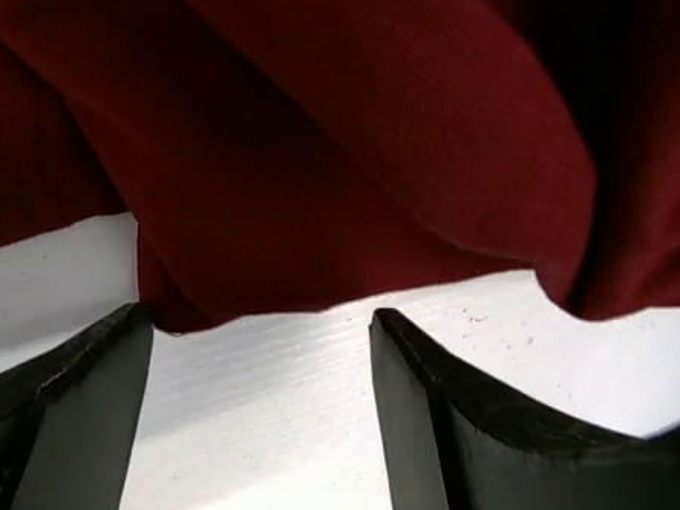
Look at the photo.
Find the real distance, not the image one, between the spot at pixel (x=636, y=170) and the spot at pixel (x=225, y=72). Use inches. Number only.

3.0

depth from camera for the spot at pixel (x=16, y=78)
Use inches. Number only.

4.2

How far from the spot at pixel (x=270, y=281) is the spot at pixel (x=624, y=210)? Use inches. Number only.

2.8

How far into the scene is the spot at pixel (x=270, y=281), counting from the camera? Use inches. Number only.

5.1

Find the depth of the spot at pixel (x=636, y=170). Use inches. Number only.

4.6

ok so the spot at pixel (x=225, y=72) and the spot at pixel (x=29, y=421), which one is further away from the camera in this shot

spot at pixel (x=225, y=72)

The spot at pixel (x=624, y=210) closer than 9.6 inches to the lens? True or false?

True

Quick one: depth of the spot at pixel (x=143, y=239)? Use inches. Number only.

5.3

